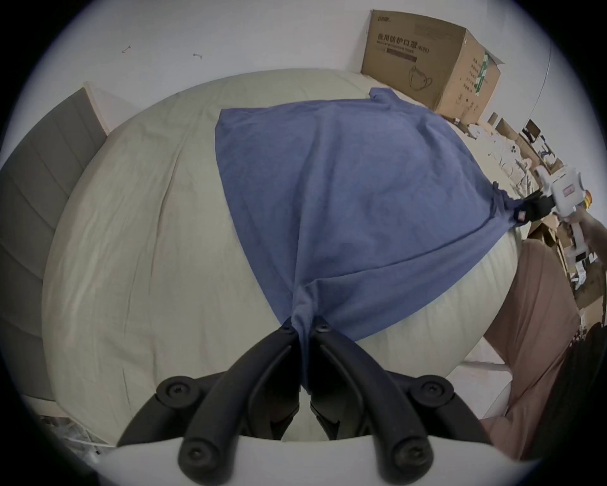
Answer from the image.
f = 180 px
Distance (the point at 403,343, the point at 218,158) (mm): 329
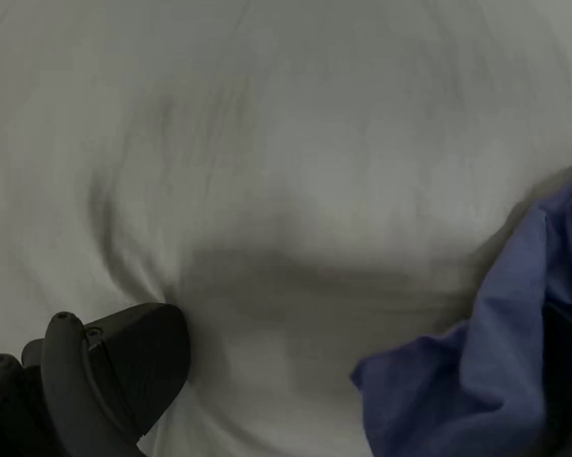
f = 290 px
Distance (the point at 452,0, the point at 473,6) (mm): 12
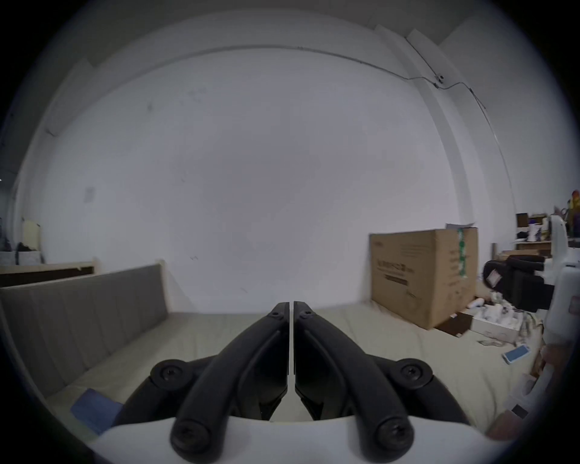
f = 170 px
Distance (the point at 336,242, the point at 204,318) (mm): 1035
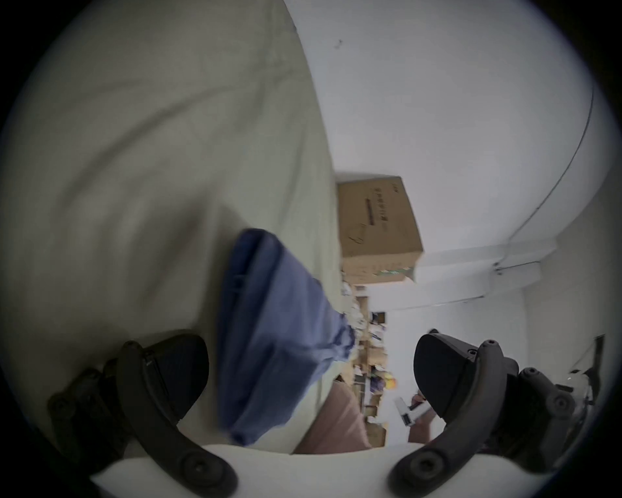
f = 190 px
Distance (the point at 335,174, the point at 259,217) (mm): 1204
